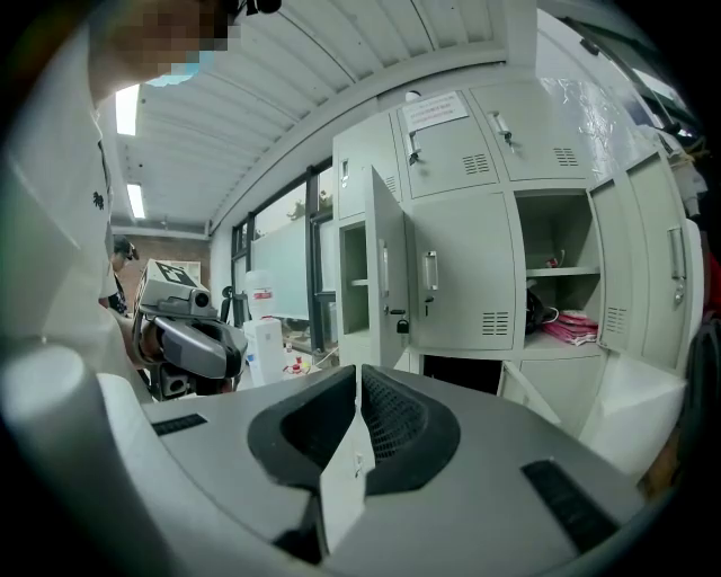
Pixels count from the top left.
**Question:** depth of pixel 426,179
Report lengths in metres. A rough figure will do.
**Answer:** 0.46

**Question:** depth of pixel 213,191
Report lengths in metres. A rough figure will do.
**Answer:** 2.19

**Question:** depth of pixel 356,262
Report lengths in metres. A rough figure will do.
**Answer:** 0.69

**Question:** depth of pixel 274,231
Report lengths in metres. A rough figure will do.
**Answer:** 2.33

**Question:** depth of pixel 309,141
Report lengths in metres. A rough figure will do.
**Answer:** 1.43

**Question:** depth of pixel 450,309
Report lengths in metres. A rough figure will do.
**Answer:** 0.43

